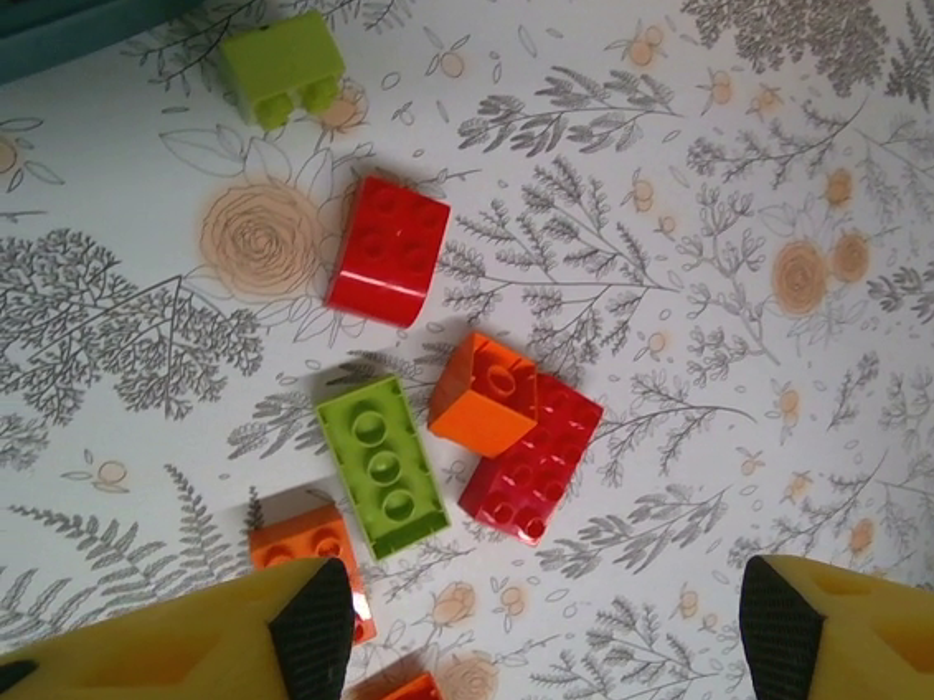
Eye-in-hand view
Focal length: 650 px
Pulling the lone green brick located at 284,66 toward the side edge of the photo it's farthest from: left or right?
right

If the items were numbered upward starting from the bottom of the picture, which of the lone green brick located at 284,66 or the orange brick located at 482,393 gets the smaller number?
the orange brick

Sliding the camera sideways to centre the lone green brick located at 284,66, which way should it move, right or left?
left

